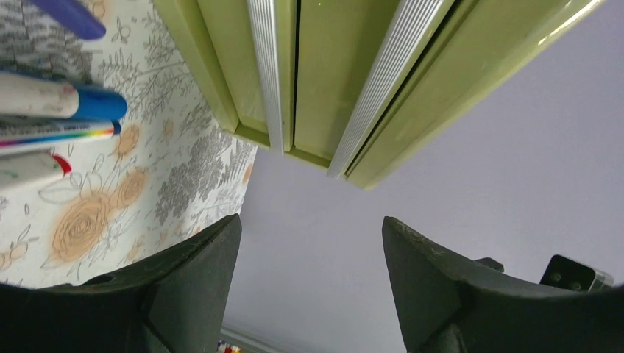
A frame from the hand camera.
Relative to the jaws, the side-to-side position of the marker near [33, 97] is 0.10 meters to the left.
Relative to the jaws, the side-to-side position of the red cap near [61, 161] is 0.11 meters to the left.
